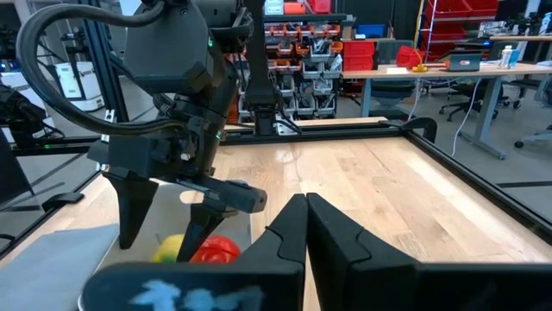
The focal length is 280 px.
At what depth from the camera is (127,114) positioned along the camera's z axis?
661mm

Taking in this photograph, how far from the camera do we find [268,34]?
6.716 feet

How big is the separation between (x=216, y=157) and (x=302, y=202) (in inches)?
21.85

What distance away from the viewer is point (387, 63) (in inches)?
111.51

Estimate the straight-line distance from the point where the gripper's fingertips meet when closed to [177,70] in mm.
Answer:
143

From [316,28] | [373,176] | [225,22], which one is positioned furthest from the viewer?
[316,28]

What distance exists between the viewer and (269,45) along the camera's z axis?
2.094 metres

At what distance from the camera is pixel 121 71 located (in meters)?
0.622

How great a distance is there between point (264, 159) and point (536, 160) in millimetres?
2993

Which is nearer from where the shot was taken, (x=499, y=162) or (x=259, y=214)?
(x=259, y=214)

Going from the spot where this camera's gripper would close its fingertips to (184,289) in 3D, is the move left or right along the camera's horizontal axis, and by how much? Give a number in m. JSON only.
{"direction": "left", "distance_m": 0.022}

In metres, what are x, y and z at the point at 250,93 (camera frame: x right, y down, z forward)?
(-0.063, -0.147, 0.652)

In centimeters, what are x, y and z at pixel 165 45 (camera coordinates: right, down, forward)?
(-8.0, -7.9, 19.7)

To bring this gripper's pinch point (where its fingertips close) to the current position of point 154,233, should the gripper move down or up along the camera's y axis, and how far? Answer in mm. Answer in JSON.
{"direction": "down", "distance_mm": 85}

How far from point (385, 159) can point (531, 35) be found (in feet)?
13.620

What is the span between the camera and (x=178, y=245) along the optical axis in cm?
30.7

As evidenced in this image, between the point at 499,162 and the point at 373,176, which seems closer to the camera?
the point at 373,176

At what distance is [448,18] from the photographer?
3578 mm

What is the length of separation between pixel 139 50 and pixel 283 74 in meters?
2.086

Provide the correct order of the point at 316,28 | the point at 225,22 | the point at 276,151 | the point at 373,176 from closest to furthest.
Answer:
the point at 225,22
the point at 373,176
the point at 276,151
the point at 316,28

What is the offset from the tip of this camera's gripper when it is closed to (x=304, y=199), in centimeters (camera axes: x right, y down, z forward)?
(-0.1, -0.3, -1.2)

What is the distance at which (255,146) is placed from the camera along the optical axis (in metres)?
0.688

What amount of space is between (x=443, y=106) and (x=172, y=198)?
12.820 feet

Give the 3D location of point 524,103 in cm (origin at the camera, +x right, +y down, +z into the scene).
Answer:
(342.4, -73.6, 381.5)

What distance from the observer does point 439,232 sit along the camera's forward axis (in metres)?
0.381

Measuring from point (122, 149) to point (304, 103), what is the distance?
2.159 m

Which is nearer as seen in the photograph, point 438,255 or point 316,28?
point 438,255
